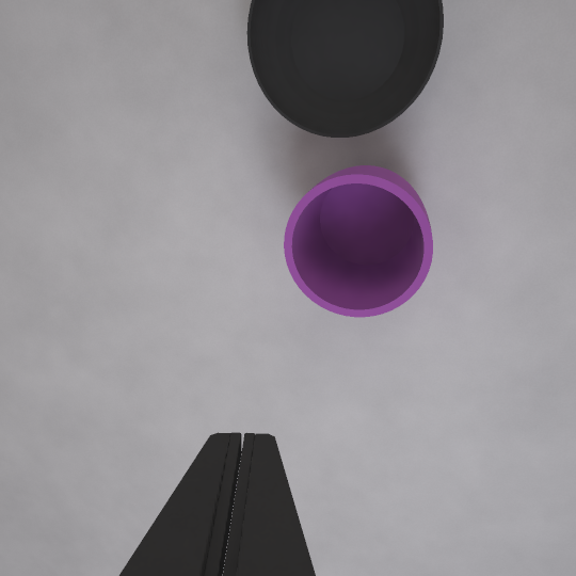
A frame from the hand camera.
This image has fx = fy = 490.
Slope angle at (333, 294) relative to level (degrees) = 89°
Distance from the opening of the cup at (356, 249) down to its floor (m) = 0.050m
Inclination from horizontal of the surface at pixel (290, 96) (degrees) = 50°
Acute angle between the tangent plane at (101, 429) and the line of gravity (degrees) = 90°
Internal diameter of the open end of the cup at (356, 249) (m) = 0.054m
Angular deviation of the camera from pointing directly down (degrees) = 26°
